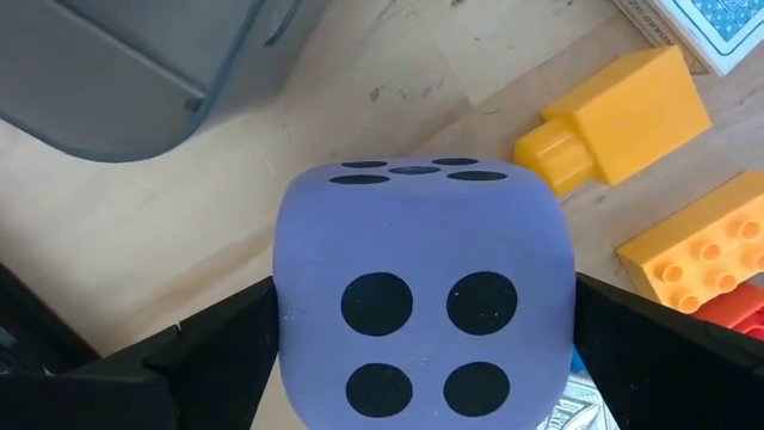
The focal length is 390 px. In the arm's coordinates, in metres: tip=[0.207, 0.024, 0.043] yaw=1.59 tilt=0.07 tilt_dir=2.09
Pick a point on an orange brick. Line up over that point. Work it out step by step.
Orange brick: pixel (688, 260)
Spot straight below the gripper: (420, 286)
Error right in the image ≈ 0.111 m
Error up in the image ≈ -0.010 m, after correcting for the viewing angle (in raw pixels, the point is above the landing spot)
Image right, in the arm's axes = (cos(yaw), sin(yaw)) = (cos(1.59), sin(1.59)) = (-0.019, 1.000)
Image up, in the arm's axes = (-sin(yaw), cos(yaw)) = (-1.000, -0.019)
Move = error right * image right + error up * image up = 0.111 * (-0.019, 1.000) + (-0.010) * (-1.000, -0.019) = (0.008, 0.111) m
Goal = tip + move = (0.207, 0.024) + (0.008, 0.111) = (0.215, 0.135) m
Length of the move = sqrt(0.008^2 + 0.111^2) = 0.111 m
Lined up to begin with (within 0.02 m)? 0.111 >= 0.02, so no
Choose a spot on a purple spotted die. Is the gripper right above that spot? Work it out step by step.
Purple spotted die: pixel (425, 272)
Spot straight below the gripper: (420, 286)
Error right in the image ≈ -0.002 m
Error up in the image ≈ 0.014 m
Image right, in the arm's axes = (cos(yaw), sin(yaw)) = (cos(1.59), sin(1.59)) = (-0.019, 1.000)
Image up, in the arm's axes = (-sin(yaw), cos(yaw)) = (-1.000, -0.019)
Move = error right * image right + error up * image up = -0.002 * (-0.019, 1.000) + 0.014 * (-1.000, -0.019) = (-0.014, -0.002) m
Goal = tip + move = (0.207, 0.024) + (-0.014, -0.002) = (0.193, 0.022) m
Length of the move = sqrt((-0.014)^2 + (-0.002)^2) = 0.014 m
Lined up (within 0.02 m)? 0.014 < 0.02, so yes
